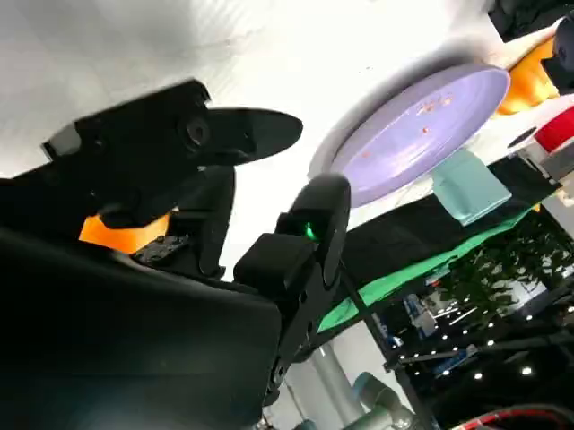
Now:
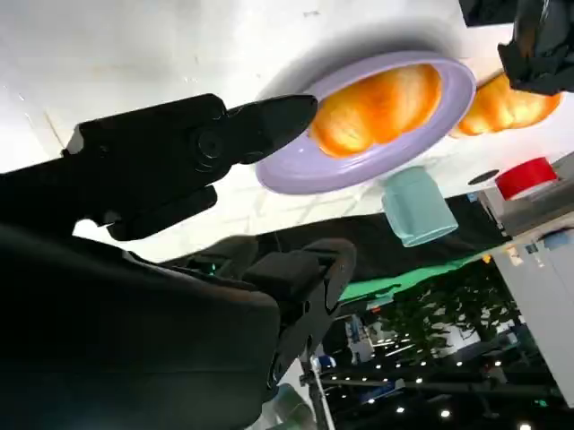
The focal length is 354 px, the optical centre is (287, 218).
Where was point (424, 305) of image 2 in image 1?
[479, 266]
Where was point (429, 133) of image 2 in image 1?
[470, 122]
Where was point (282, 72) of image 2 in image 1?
[343, 116]
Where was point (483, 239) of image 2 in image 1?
[533, 193]
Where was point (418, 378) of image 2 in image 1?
[489, 340]
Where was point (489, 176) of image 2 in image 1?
[527, 135]
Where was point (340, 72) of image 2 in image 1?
[393, 104]
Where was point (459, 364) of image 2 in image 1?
[529, 318]
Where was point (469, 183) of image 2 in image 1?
[508, 146]
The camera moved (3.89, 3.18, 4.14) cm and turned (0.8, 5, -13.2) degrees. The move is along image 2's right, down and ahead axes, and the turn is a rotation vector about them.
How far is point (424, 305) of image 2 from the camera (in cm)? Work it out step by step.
In image 1: (479, 266)
Lens distortion: small
Corrected for the turn = (479, 266) rotated by (-0.8, -5, 13.2) degrees = (426, 307)
Shift in x = 426 - 424 = 2 px, too small to triangulate
Depth ~ 413.2 cm
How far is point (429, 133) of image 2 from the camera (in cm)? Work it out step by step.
In image 1: (470, 122)
Lens distortion: small
Corrected for the turn = (470, 122) rotated by (-0.8, -5, 13.2) degrees = (448, 170)
Shift in y = 170 - 133 = 37 px
Pixels from centre = 170 - 218 = -48 px
Depth = (focal length * move down - pixels from centre * move ahead) / shift = (354 * 3.18 - (-48) * 4.14) / 37 = (1125.72 - (-198.72)) / 37 = 1324.44 / 37 = 35.8 cm
